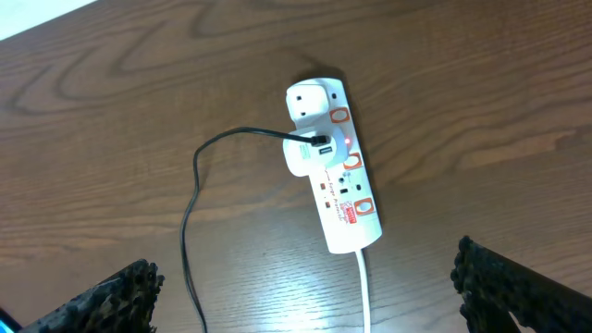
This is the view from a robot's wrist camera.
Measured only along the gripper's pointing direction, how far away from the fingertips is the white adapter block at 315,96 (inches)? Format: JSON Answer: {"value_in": 11}
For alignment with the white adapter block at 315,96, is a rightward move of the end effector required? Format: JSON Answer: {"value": true}
